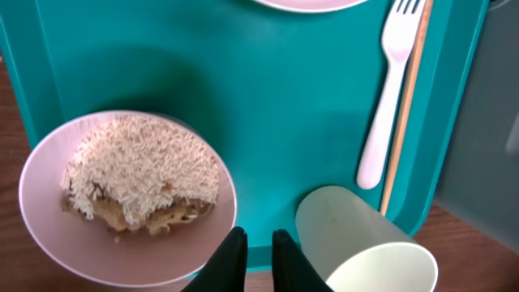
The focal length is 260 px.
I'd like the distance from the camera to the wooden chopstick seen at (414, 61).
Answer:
roughly 19.3 centimeters
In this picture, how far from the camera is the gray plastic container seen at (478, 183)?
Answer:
roughly 19.4 centimeters
